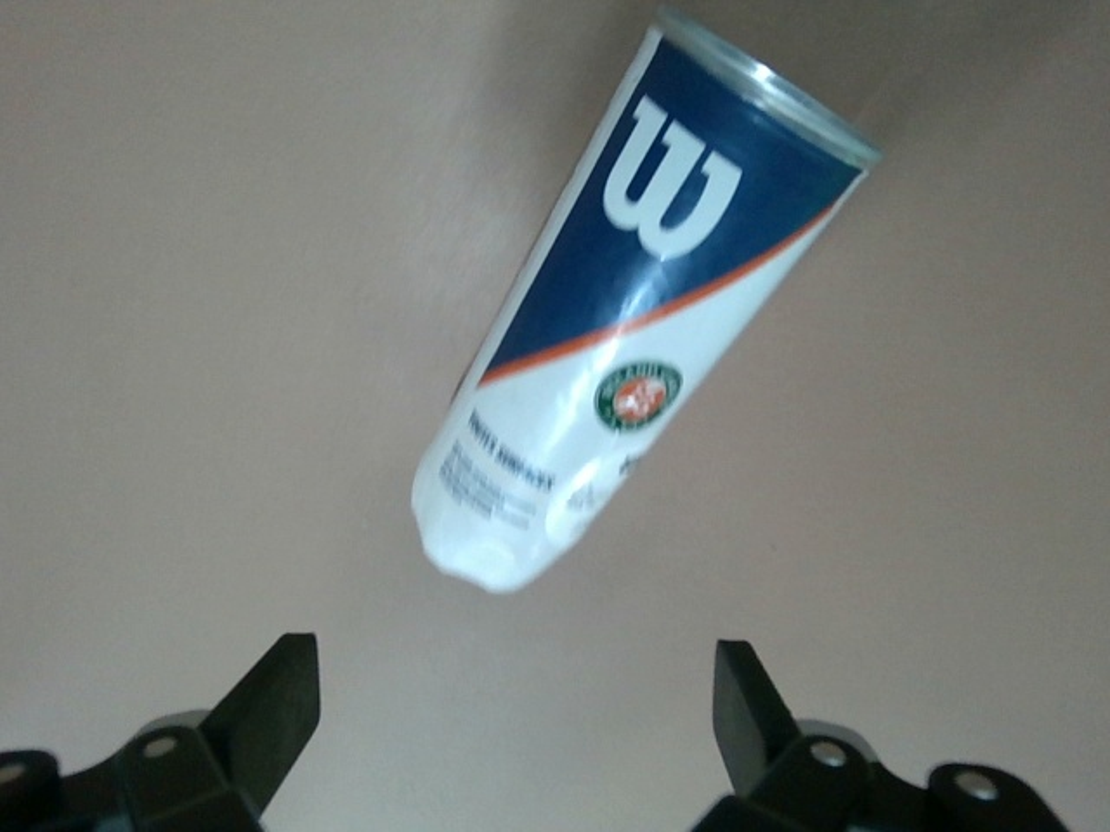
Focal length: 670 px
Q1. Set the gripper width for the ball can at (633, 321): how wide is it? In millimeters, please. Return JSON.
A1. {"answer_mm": 69}

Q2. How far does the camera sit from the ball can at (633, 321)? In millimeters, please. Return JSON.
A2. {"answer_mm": 200}

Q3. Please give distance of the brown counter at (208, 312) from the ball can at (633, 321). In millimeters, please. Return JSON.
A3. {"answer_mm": 202}

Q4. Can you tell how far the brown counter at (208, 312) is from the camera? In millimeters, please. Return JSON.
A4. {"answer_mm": 295}

